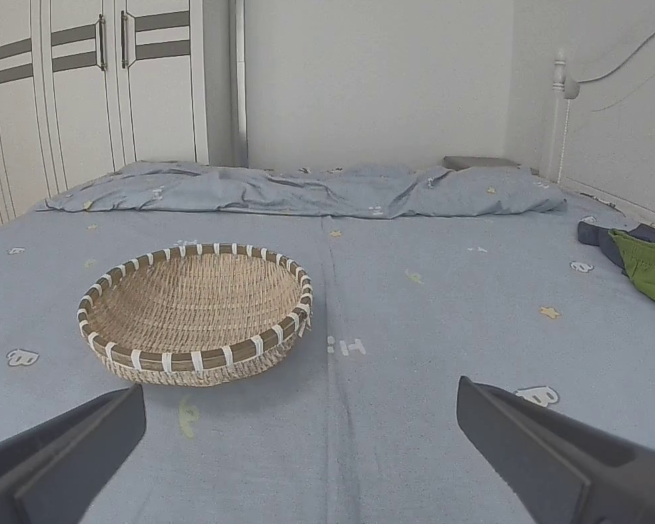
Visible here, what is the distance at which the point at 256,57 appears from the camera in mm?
1602

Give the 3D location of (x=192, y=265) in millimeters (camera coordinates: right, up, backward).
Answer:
(-206, -8, -510)

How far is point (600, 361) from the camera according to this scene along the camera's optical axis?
15.17 inches

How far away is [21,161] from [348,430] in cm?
186.0

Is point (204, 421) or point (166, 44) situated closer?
point (204, 421)

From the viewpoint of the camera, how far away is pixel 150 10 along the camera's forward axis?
1043mm

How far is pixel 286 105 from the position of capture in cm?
172.7

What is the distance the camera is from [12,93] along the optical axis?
3.609 ft

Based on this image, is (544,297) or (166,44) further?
(166,44)

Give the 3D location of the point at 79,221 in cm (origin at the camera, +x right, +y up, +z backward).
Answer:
(-66.3, 9.3, -78.8)

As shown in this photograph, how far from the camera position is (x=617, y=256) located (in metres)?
0.65

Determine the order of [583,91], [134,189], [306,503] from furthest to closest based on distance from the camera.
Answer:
[583,91] > [134,189] > [306,503]

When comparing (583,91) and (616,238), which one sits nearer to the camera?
(616,238)

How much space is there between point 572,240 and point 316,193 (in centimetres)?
66.6

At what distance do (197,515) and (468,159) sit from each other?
1933 mm

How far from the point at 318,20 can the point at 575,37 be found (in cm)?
124.1

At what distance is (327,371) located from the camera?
386mm

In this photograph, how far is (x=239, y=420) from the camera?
318 mm

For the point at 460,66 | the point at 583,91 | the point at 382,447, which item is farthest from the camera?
the point at 460,66

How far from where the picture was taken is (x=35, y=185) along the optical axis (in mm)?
1306

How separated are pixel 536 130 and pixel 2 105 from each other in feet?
8.72

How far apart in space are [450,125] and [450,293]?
1592mm

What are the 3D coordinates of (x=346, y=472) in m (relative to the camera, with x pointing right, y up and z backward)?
(0.018, -0.180, -0.276)
